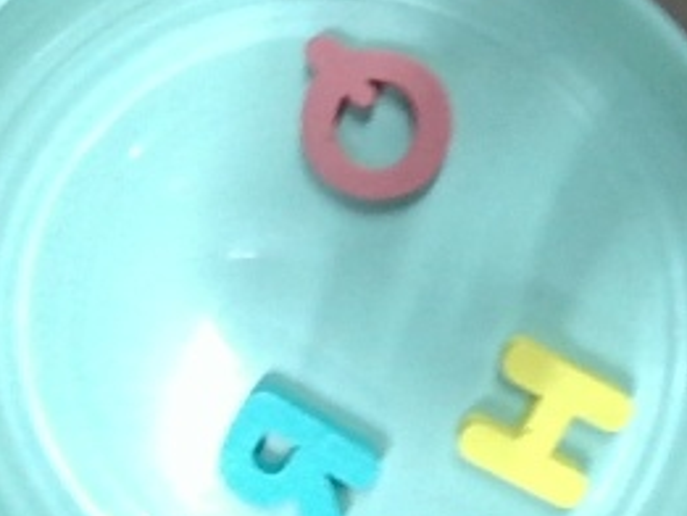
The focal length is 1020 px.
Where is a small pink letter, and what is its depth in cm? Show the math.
Position in the image: (351, 77)
Edges: (373, 201), (380, 51)
Apparent size = √((380 − 373)² + (201 − 51)²) = 150 px
Real size ≈ 3.2 cm
Distance = focal length × real size / apparent size = 1020 × 3.2 / 150 = 21.8 cm
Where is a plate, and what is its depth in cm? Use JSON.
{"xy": [106, 240], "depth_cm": 23.0}
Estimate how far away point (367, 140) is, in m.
0.225
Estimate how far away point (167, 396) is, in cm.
23.5
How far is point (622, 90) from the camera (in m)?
0.215
